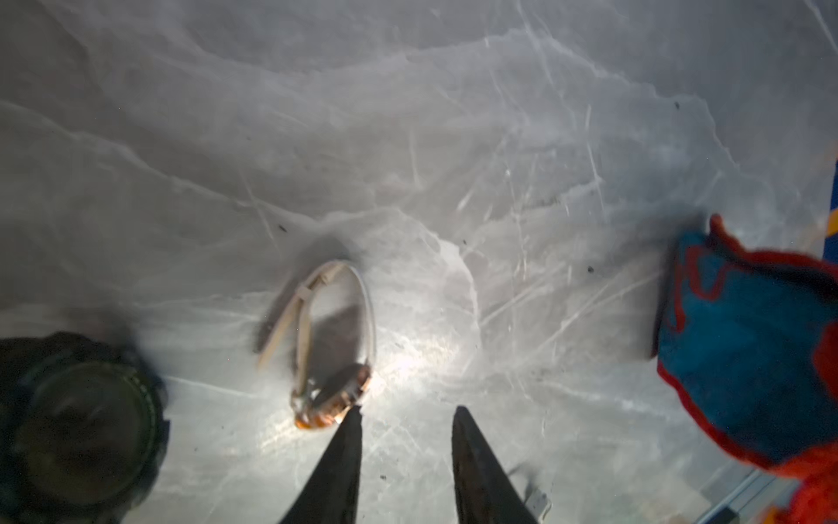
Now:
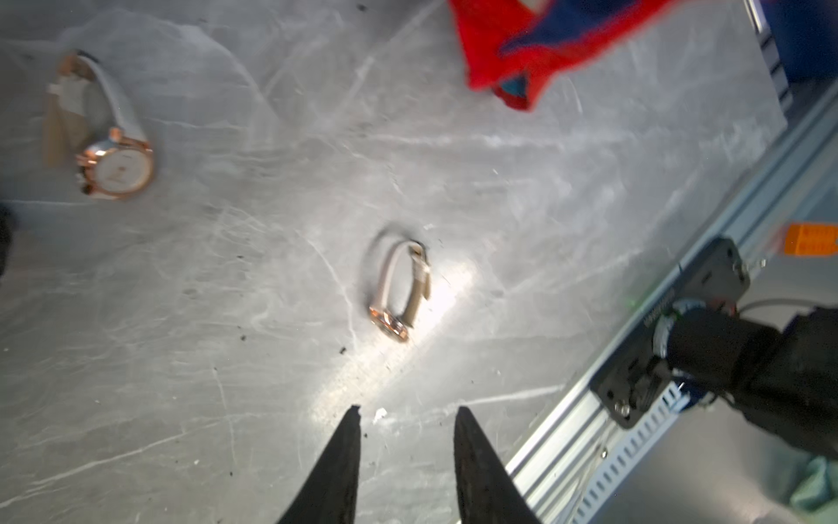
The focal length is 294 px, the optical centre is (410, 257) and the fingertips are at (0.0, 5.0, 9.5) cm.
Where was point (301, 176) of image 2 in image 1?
[473, 407]
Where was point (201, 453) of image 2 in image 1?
out of view
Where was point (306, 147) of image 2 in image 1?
[490, 380]
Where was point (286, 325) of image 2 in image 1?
out of view
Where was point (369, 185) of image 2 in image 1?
[523, 425]
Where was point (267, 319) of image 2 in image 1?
out of view
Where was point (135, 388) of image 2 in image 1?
out of view
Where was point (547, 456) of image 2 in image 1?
out of view
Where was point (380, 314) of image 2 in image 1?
out of view
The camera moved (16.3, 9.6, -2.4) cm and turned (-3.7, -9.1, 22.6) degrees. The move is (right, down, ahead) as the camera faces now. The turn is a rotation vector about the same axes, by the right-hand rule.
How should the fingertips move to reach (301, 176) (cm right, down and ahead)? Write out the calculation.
In image 1: (473, 407)
Lens distortion: small
With the camera's turn undone = (473, 407) rotated by (3.7, 9.1, -22.6) degrees = (573, 347)
Shift in x = 573 − 301 = 272 px
Pixels from centre = 573 − 410 = 163 px
Depth = (focal length × move right − pixels from centre × move ahead) / shift = (294 × 16.3 − 163 × (-2.4)) / 272 = (4792.2 − (-391.2)) / 272 = 5183.4 / 272 = 19.1 cm
Right of the camera ≈ -7.0 cm
Down from the camera ≈ -4.9 cm
Offset = (right, down, depth) − fingertips = (-7.0, -4.9, 19.1) − (0.0, 5.0, 9.5) = (-7.0, -9.9, 9.6) cm
Between the fingers? no
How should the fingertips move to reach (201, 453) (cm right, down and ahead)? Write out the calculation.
In image 1: out of view, so can't triangulate
Depth ≈ 20.3 cm
Right of the camera ≈ -14.4 cm
Down from the camera ≈ 12.7 cm
Offset = (right, down, depth) − fingertips = (-14.4, 12.7, 20.3) − (0.0, 5.0, 9.5) = (-14.4, 7.7, 10.8) cm
Between the fingers? no
